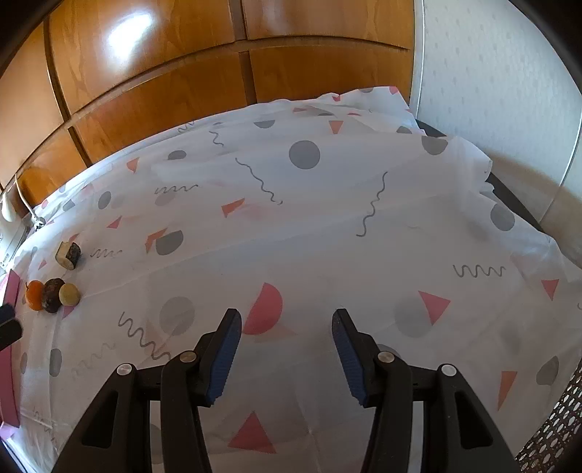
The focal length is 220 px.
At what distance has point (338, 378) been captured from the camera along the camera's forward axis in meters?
0.110

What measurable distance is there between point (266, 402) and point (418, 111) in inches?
24.14

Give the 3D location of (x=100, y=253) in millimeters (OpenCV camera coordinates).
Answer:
(-213, -1, 194)

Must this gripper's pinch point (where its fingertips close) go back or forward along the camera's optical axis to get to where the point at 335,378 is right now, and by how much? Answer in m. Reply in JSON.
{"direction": "back", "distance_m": 0.019}

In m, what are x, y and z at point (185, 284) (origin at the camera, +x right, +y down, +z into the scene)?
(-0.076, 0.024, 0.159)

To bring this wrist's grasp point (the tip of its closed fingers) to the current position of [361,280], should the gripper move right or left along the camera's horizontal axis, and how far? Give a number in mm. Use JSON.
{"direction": "right", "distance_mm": 52}

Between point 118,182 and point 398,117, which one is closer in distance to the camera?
point 118,182

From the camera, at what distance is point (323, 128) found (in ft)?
0.914

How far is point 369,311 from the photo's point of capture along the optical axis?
13.3 centimetres

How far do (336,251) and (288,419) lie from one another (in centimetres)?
11.9

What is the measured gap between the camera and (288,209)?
0.197 metres

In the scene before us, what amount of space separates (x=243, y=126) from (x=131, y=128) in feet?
0.852

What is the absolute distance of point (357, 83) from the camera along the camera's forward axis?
1.165 ft

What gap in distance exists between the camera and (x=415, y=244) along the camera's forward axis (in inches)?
6.33

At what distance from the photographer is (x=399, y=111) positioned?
0.964 ft

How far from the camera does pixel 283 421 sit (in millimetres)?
96

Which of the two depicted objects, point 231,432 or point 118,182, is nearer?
point 231,432

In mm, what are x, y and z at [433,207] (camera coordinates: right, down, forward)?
(145, -45, 181)

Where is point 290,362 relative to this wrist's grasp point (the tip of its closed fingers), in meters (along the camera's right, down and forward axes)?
(0.002, 0.026, -0.011)

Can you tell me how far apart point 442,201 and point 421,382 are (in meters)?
0.193

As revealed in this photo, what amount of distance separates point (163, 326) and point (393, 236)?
190 mm

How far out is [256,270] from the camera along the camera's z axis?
6.36 inches

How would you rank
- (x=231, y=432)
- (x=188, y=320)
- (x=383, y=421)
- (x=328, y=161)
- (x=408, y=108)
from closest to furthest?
(x=383, y=421) < (x=231, y=432) < (x=188, y=320) < (x=328, y=161) < (x=408, y=108)

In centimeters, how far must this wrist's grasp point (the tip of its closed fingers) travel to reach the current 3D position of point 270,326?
1.4

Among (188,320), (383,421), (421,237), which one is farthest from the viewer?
(421,237)

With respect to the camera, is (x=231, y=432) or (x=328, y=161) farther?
(x=328, y=161)

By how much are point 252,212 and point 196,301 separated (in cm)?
9.4
